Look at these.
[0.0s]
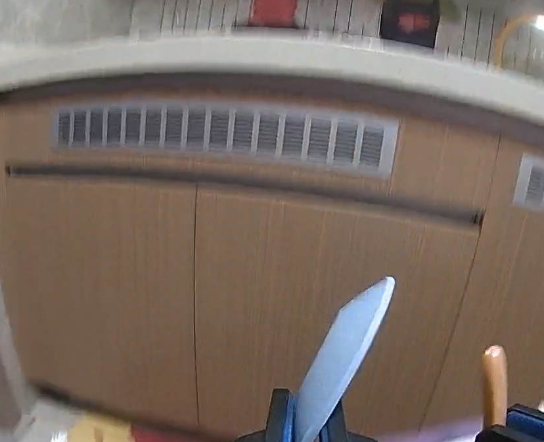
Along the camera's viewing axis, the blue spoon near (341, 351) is 4.1 in out.
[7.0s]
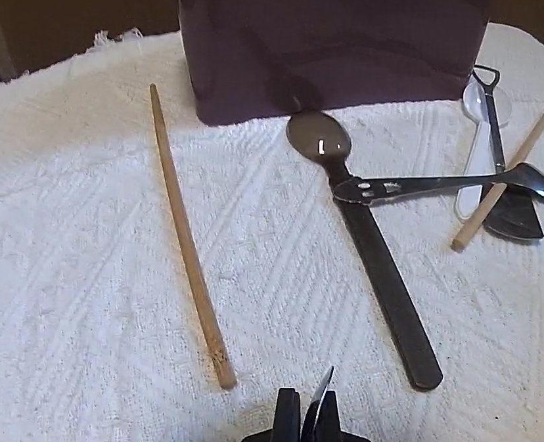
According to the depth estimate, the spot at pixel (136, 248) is 6.7 in from the camera.
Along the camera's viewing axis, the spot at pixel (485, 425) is 4.5 in out.
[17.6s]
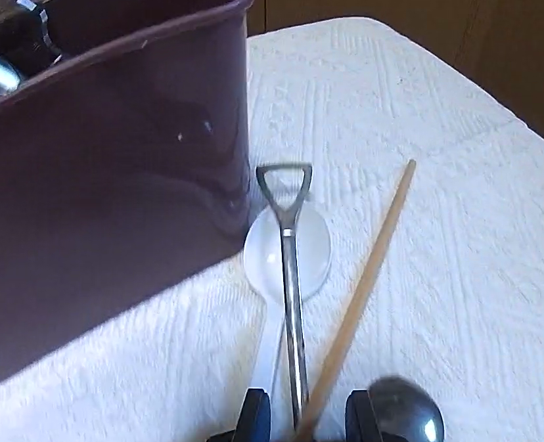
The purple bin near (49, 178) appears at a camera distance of 3.8 in.
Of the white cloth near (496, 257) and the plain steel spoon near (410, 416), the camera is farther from the white cloth.
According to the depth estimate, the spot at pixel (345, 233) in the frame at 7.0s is 6.8 in from the camera.
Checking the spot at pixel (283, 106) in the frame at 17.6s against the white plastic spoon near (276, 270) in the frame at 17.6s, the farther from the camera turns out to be the spot at pixel (283, 106) in the frame at 17.6s.
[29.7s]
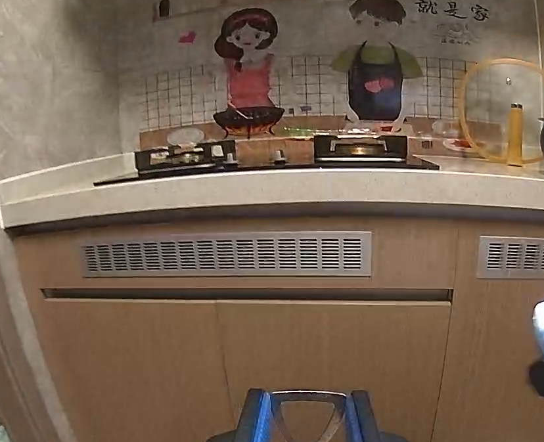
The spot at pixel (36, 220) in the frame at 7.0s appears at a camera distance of 7.4 in.
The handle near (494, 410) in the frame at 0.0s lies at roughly 4.5 in from the camera.
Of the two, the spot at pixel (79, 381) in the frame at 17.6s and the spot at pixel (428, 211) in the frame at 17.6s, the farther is the spot at pixel (428, 211) in the frame at 17.6s.
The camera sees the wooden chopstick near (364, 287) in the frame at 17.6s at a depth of 6.3 in.
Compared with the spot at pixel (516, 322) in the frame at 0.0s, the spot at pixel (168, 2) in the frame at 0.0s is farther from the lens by 22.0 in.
